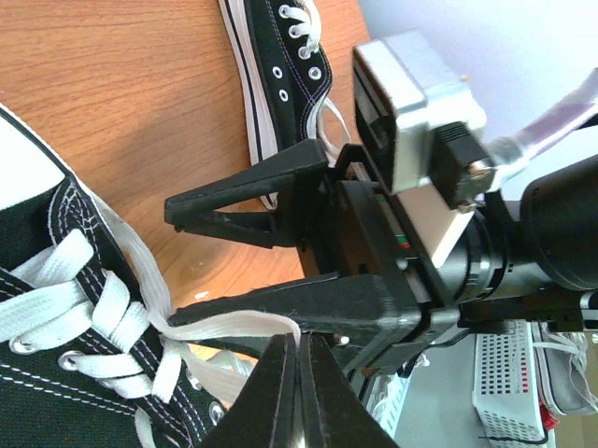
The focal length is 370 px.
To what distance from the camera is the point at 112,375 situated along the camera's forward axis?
0.125 metres

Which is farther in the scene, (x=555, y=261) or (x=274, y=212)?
(x=274, y=212)

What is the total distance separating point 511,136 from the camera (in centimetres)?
10.7

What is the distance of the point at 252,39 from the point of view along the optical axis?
26.3 centimetres

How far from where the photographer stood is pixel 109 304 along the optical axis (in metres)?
0.124

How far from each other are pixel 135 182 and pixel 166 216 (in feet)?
0.151

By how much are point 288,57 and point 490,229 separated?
0.193 meters

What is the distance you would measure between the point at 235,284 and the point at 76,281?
0.131 meters

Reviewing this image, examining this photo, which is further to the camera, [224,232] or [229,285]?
[229,285]

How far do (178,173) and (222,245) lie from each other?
5.4 centimetres

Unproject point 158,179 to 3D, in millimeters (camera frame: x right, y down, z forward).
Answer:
(-79, -27, 211)

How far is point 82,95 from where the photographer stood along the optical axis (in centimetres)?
18.3

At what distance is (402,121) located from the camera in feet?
0.346

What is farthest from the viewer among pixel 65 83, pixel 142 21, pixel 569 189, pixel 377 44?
pixel 142 21

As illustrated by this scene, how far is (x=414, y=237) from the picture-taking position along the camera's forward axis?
152 mm

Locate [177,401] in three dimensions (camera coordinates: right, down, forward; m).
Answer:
(-0.042, 0.063, 0.129)

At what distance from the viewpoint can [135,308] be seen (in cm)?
13.1

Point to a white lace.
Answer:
[234,323]
